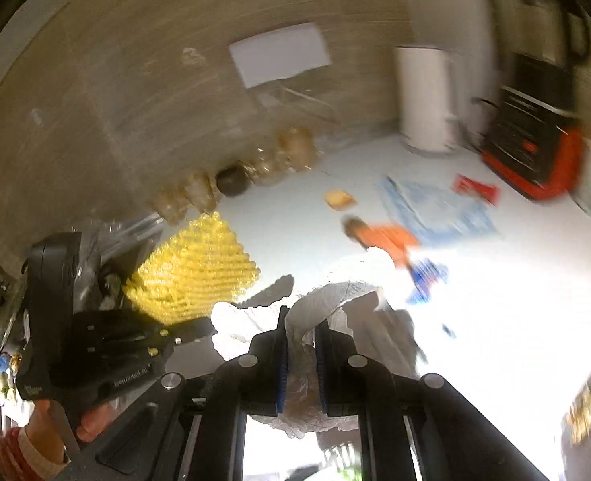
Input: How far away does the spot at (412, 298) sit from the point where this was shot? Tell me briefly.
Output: Somewhere near 10.8 inches.
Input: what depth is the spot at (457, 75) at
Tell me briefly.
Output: Approximately 11.5 inches.
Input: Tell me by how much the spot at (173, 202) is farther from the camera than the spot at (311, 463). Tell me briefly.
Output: 14.5 inches.
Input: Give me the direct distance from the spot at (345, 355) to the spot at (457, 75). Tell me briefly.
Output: Around 18.7 inches.
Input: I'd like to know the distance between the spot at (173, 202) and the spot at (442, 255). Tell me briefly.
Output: Roughly 22.2 inches.
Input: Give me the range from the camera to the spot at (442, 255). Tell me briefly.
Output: About 11.9 inches.
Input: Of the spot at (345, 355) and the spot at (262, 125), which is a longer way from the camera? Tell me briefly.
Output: The spot at (262, 125), by depth.
